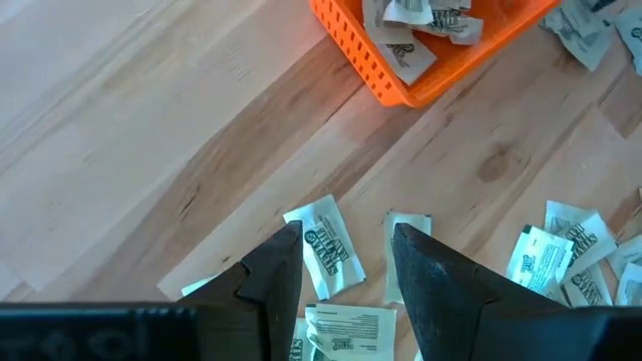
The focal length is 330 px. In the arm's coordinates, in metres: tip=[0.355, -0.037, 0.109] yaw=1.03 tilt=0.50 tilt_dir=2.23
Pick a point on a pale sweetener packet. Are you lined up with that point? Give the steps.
Pale sweetener packet: pixel (351, 330)
Where the gripper would land: (307, 232)
Gap right in the image ≈ 0.028 m
Gap up in the image ≈ -0.064 m
Image right, in the arm's axes = (cos(yaw), sin(yaw)) = (cos(1.03), sin(1.03)) = (0.515, 0.857)
Image up, in the arm's axes = (-sin(yaw), cos(yaw)) = (-0.857, 0.515)
Move = gap right × image right + gap up × image up = 0.028 × (0.515, 0.857) + (-0.064) × (-0.857, 0.515) = (0.069, -0.009) m
Goal = tip + move = (0.355, -0.037) + (0.069, -0.009) = (0.424, -0.046) m
Length of the move = √(0.069² + (-0.009)²) = 0.070 m
Lined up (within 0.02 m)? 0.070 ≥ 0.02, so no
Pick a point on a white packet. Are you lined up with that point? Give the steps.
White packet: pixel (331, 259)
Where the gripper would land: (307, 232)
Gap right in the image ≈ 0.015 m
Gap up in the image ≈ -0.018 m
Image right, in the arm's axes = (cos(yaw), sin(yaw)) = (cos(1.03), sin(1.03)) = (0.515, 0.857)
Image up, in the arm's axes = (-sin(yaw), cos(yaw)) = (-0.857, 0.515)
Move = gap right × image right + gap up × image up = 0.015 × (0.515, 0.857) + (-0.018) × (-0.857, 0.515) = (0.023, 0.004) m
Goal = tip + move = (0.355, -0.037) + (0.023, 0.004) = (0.378, -0.033) m
Length of the move = √(0.023² + 0.004²) = 0.023 m
Lined up (within 0.02 m)? 0.023 ≥ 0.02, so no
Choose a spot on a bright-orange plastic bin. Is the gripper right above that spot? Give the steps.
Bright-orange plastic bin: pixel (337, 14)
Where the gripper would land: (307, 232)
Gap right in the image ≈ 0.011 m
Gap up in the image ≈ 0.124 m
Image right, in the arm's axes = (cos(yaw), sin(yaw)) = (cos(1.03), sin(1.03)) = (0.515, 0.857)
Image up, in the arm's axes = (-sin(yaw), cos(yaw)) = (-0.857, 0.515)
Move = gap right × image right + gap up × image up = 0.011 × (0.515, 0.857) + 0.124 × (-0.857, 0.515) = (-0.101, 0.073) m
Goal = tip + move = (0.355, -0.037) + (-0.101, 0.073) = (0.254, 0.036) m
Length of the move = √((-0.101)² + 0.073²) = 0.125 m
Lined up (within 0.02 m)? 0.125 ≥ 0.02, so no
